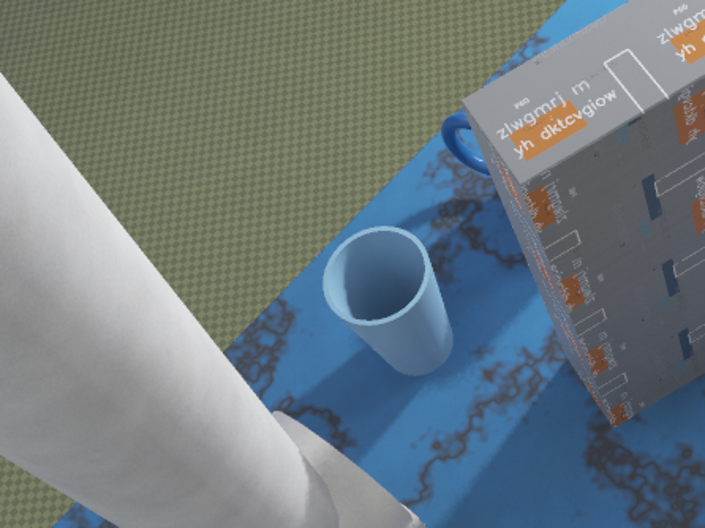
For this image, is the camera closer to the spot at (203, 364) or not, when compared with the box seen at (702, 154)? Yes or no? Yes.
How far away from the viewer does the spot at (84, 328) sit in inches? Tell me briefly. Roughly 13.2 inches from the viewpoint.
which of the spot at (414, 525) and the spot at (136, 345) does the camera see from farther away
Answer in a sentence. The spot at (414, 525) is the farther one.
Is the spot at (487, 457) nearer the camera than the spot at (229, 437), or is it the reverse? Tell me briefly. Should be the spot at (229, 437).
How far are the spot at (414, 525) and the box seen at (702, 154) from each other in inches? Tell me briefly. Close to 11.2 inches.
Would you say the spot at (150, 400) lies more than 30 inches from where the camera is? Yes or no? No.
